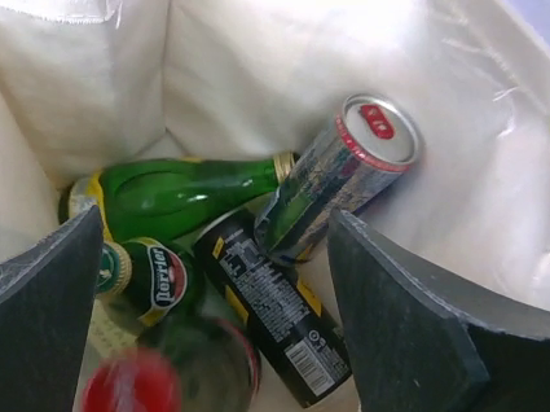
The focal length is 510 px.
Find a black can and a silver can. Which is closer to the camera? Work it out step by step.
Black can: pixel (282, 315), depth ≈ 35.8 cm
Silver can: pixel (342, 169), depth ≈ 28.2 cm
Comparison: 28.2 < 35.8
Closer to the camera: silver can
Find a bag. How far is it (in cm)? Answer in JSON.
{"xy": [247, 8], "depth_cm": 27.4}
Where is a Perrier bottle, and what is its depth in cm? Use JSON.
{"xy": [141, 274], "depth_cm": 30.0}
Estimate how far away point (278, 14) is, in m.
0.274
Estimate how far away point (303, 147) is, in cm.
36.0
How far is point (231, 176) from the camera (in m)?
0.401
